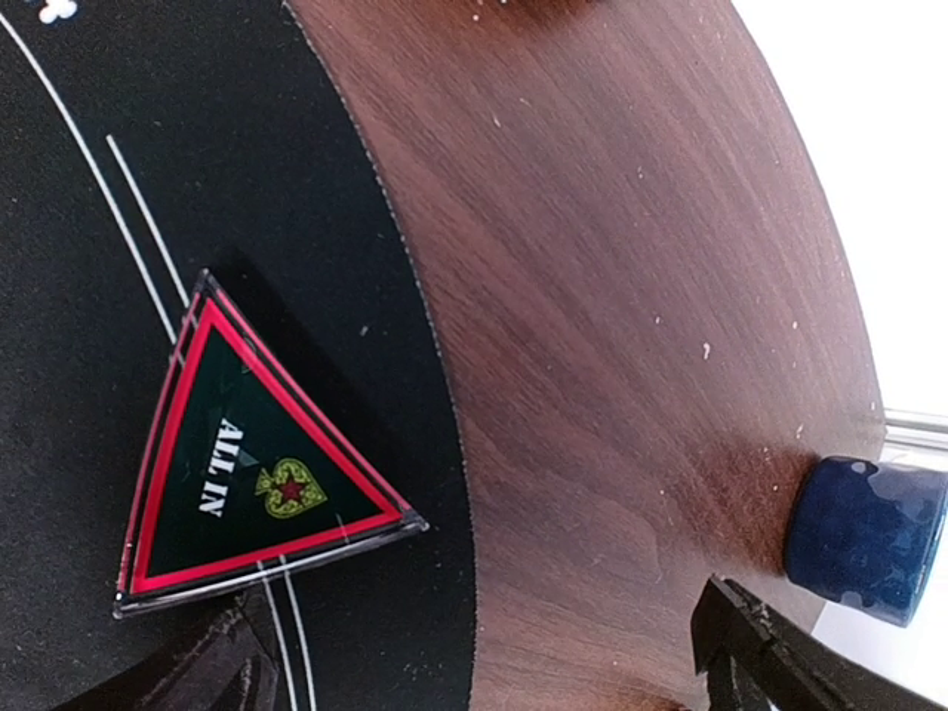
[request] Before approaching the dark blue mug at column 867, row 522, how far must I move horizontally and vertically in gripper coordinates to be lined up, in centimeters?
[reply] 19.4 right, 6.9 down
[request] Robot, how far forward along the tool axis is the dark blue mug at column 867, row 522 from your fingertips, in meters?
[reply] 0.080
